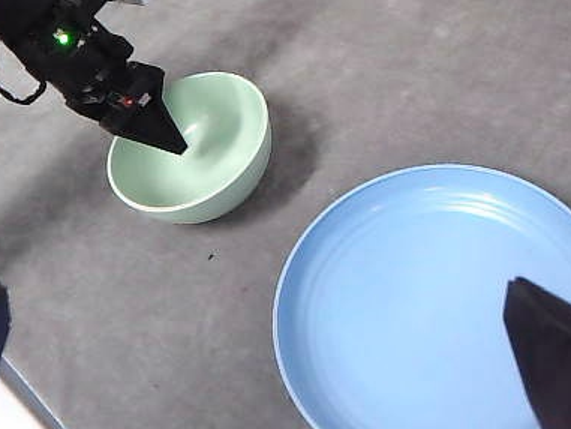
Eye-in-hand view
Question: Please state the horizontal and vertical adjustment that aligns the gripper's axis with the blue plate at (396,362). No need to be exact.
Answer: right by 0.08 m; down by 0.20 m

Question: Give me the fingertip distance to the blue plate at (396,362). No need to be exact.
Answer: about 0.31 m

